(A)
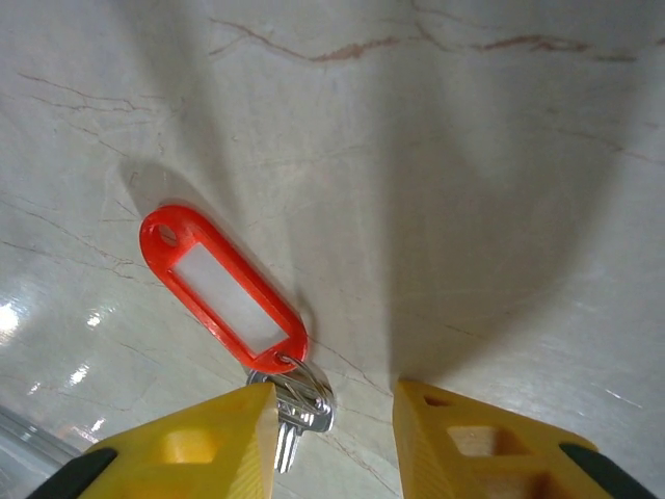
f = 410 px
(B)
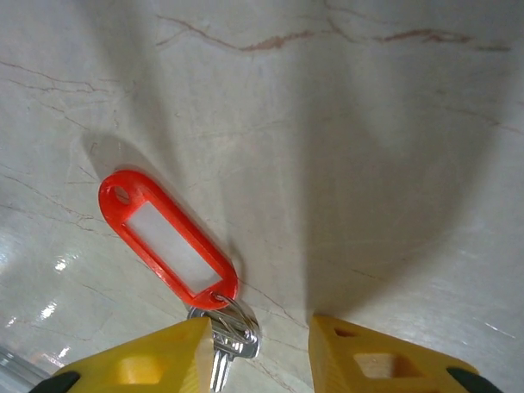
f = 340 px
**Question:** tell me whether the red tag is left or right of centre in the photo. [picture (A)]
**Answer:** left

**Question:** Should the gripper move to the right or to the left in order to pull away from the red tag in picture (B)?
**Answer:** right

